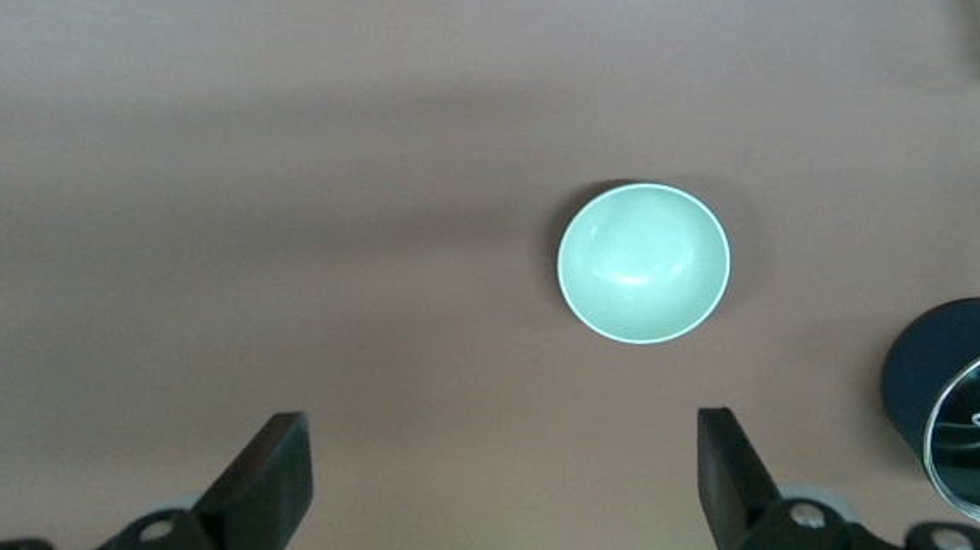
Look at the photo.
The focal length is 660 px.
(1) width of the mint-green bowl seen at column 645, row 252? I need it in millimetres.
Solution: 137 millimetres.
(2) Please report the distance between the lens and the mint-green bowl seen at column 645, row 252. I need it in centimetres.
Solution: 56.4 centimetres.
